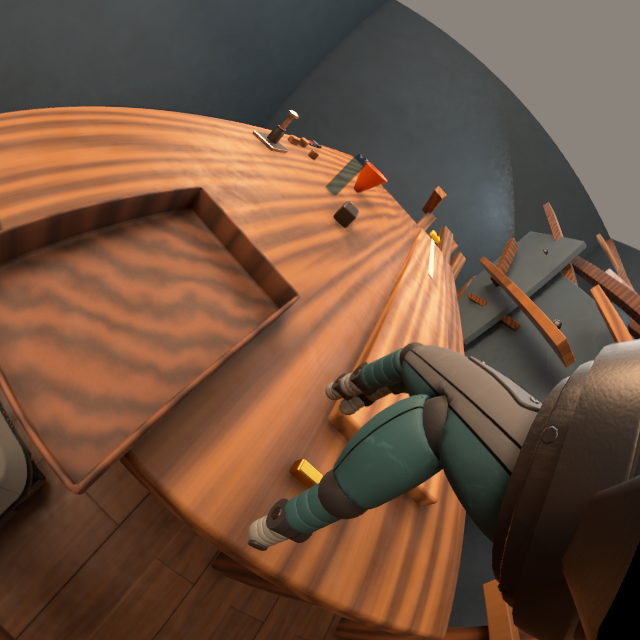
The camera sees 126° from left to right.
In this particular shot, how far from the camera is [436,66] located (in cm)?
219.5

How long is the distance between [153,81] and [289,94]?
6.487ft

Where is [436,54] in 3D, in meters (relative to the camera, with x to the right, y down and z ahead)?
(1.317, -3.002, 2.115)

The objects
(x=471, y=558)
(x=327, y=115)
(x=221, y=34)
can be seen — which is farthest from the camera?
(x=327, y=115)

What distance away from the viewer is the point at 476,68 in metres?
2.027

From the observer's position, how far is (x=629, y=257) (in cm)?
169.9

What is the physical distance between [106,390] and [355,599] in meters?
0.297

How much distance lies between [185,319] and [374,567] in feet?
1.073

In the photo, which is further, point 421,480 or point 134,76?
point 134,76

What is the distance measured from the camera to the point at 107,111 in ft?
1.069

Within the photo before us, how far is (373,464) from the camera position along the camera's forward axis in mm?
71

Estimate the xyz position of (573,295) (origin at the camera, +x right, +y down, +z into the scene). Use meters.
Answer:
(1.419, -0.137, 1.187)

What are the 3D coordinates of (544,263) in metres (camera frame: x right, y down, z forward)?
(1.511, -0.380, 1.523)

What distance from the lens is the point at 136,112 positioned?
1.256 ft

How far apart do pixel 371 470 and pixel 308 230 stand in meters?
0.535

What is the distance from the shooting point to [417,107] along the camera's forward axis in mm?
2523

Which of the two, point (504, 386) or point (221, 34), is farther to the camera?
point (221, 34)

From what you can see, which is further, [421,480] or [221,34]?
[221,34]

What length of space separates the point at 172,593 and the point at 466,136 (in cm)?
399.0

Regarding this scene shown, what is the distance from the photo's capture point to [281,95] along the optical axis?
2845mm

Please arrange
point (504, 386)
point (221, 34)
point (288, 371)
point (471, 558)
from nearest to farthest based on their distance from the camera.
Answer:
point (504, 386)
point (288, 371)
point (471, 558)
point (221, 34)

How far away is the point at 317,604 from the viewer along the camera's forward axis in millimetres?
193

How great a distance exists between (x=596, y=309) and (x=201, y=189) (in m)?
1.633
